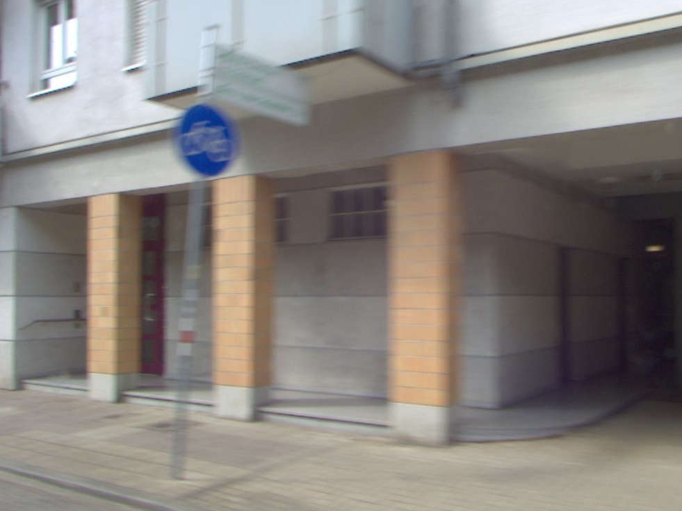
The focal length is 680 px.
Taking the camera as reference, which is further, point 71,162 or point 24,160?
point 24,160

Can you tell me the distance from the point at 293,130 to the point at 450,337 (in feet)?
9.68

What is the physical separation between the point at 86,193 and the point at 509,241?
20.1 ft

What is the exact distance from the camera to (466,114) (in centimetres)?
649

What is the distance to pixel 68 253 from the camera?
39.5ft

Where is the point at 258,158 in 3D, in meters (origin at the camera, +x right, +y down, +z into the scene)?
(-0.94, -1.09, 8.18)

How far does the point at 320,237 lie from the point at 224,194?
1.46 m

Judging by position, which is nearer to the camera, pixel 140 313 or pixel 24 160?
pixel 140 313

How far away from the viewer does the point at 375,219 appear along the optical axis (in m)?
8.80

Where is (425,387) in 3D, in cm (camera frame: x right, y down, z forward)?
(83, 125, 663)

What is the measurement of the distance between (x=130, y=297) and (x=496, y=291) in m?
5.23

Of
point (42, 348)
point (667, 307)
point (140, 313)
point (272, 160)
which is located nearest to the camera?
point (272, 160)

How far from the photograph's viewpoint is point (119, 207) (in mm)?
9856

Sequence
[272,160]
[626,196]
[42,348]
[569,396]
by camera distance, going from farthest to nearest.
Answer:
[42,348] > [626,196] > [569,396] > [272,160]

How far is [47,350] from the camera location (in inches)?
460

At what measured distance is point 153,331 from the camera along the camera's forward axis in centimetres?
1327

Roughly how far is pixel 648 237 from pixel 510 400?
24.0 feet

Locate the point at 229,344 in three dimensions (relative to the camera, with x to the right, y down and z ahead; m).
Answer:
(-1.33, 1.03, 8.33)

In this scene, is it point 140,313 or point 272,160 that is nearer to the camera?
point 272,160

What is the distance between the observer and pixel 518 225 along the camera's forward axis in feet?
27.0

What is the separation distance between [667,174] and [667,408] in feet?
9.81

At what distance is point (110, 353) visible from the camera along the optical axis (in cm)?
975

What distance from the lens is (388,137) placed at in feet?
23.2
